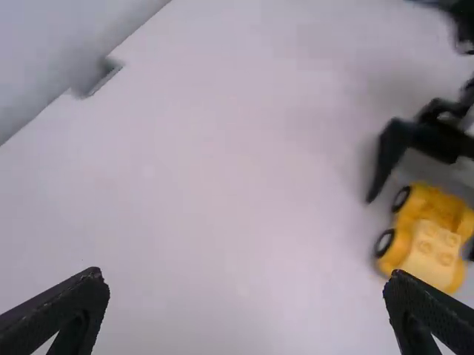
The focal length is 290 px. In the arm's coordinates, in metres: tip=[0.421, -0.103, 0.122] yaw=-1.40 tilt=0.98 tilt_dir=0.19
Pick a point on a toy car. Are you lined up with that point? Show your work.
Toy car: at (433, 223)
Where the gripper would land, going straight down: (251, 320)
Error right in the image ~ 0.148 m
Error up in the image ~ 0.066 m
Image right, in the arm's axes = (cos(yaw), sin(yaw)) = (cos(-1.40), sin(-1.40)) = (0.170, -0.985)
Image up, in the arm's axes = (-sin(yaw), cos(yaw)) = (0.985, 0.170)
Move = error right * image right + error up * image up = 0.148 * (0.170, -0.985) + 0.066 * (0.985, 0.170) = (0.090, -0.135) m
New position = tip + move = (0.421, -0.103) + (0.090, -0.135) = (0.511, -0.238) m
Distance to move = sqrt(0.090**2 + (-0.135)**2) = 0.162 m
Lined up (within 0.02 m)? 0.162 >= 0.02, so no
